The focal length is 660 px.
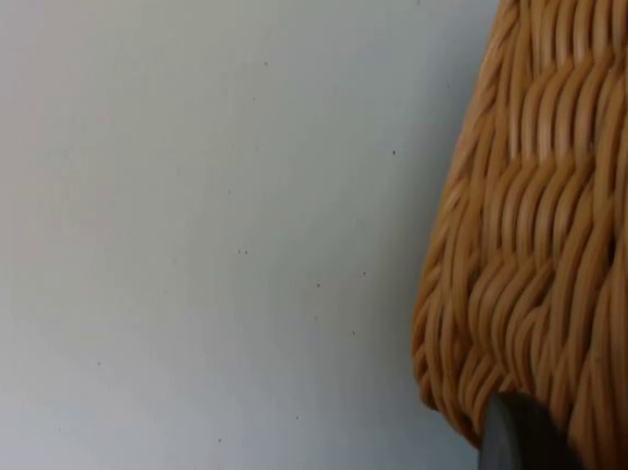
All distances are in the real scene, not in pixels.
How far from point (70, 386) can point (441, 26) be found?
189 mm

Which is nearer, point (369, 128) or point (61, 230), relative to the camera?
point (61, 230)

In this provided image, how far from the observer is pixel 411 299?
0.270 meters

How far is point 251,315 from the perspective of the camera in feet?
0.750

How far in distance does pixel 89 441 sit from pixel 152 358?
29mm

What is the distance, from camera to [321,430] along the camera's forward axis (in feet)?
0.808

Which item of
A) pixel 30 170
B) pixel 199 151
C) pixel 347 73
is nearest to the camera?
pixel 30 170

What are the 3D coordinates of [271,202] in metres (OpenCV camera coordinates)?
(-0.015, -0.011, 0.234)

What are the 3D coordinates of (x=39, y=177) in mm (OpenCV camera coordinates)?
(-73, -15, 180)

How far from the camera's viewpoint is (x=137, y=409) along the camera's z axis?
7.89 inches

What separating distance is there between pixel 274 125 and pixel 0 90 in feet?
0.296

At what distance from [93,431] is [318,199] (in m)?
0.110

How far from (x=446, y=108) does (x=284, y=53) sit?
0.070 meters

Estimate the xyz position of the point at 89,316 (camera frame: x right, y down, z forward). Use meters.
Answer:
(-0.063, 0.023, 0.190)

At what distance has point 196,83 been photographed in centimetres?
21.4

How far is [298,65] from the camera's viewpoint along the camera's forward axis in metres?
0.244

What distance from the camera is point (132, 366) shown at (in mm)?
199

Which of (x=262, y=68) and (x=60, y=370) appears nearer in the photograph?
(x=60, y=370)

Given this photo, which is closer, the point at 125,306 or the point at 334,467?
the point at 125,306

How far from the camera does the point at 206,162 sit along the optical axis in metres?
0.216

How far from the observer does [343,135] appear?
254 millimetres

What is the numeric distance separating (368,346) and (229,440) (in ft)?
0.216

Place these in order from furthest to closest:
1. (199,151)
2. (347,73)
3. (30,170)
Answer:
(347,73), (199,151), (30,170)
